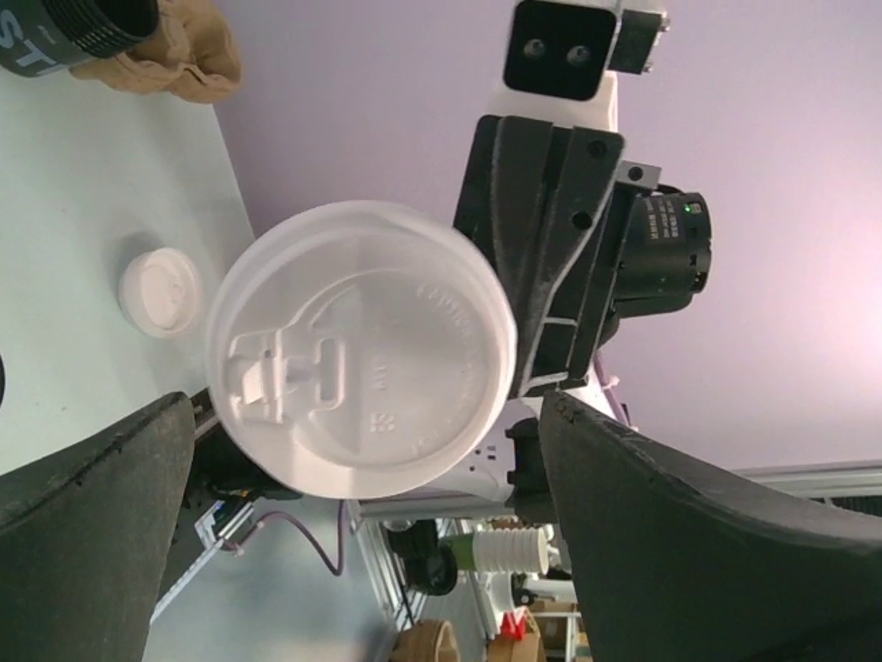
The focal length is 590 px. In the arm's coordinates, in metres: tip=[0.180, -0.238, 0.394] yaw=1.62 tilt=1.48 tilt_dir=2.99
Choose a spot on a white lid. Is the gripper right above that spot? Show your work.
White lid: pixel (361, 323)
Where the gripper would land: left of the picture
Error right in the picture ~ 0.001 m
Error up in the picture ~ 0.024 m
Picture right, in the arm's axes = (cos(yaw), sin(yaw)) = (cos(1.62), sin(1.62)) = (-0.049, 0.999)
Picture up, in the arm's axes = (-sin(yaw), cos(yaw)) = (-0.999, -0.049)
Move = error right * picture right + error up * picture up = 0.001 * (-0.049, 0.999) + 0.024 * (-0.999, -0.049) = (-0.024, 0.000) m
New position = tip + move = (0.180, -0.238) + (-0.024, 0.000) = (0.156, -0.238) m
Length of the move = sqrt((-0.024)**2 + 0.000**2) = 0.024 m
Lined up (within 0.02 m)? 0.024 >= 0.02, so no
